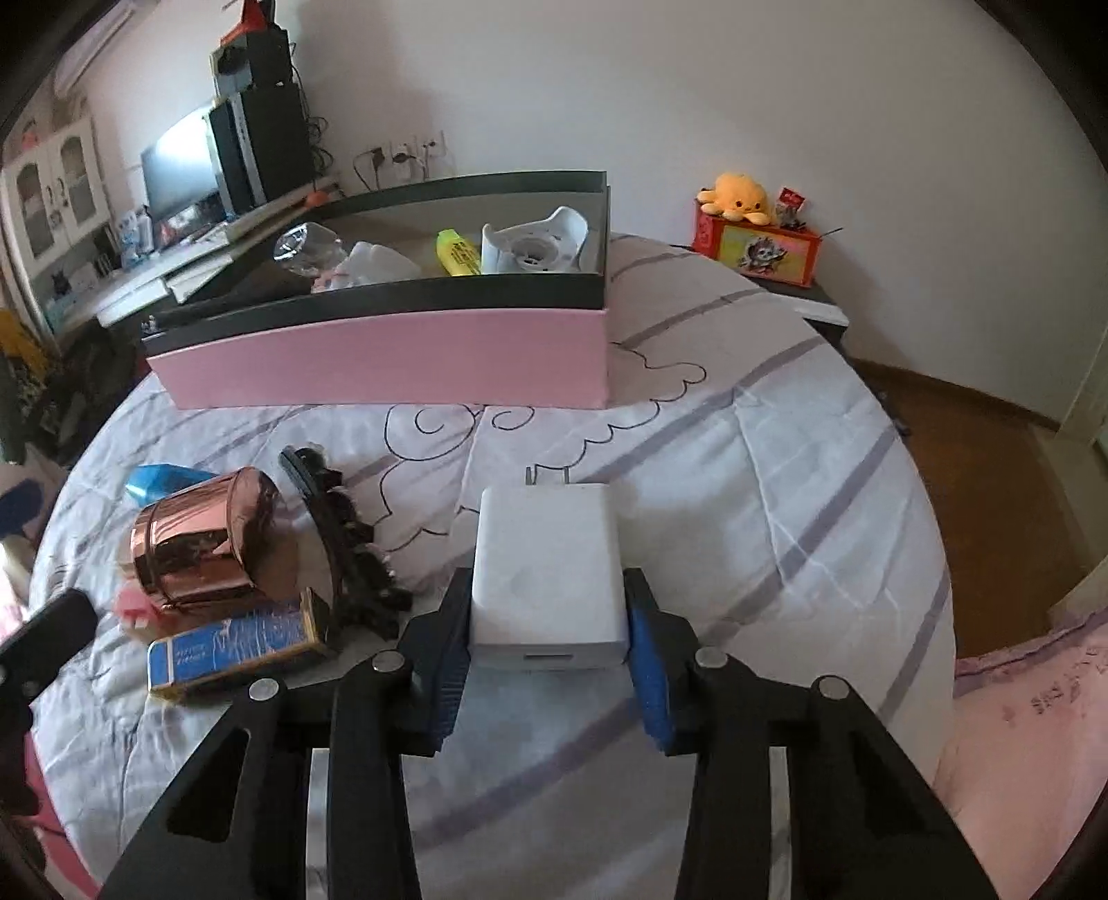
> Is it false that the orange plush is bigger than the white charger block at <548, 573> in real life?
no
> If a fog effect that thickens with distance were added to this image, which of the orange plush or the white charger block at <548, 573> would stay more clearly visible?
the white charger block
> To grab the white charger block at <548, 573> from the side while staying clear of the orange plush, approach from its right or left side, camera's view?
left
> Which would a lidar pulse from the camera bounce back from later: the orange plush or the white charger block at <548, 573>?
the orange plush
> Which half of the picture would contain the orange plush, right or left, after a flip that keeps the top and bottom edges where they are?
left
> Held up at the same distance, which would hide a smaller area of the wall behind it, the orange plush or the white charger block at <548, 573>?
the white charger block
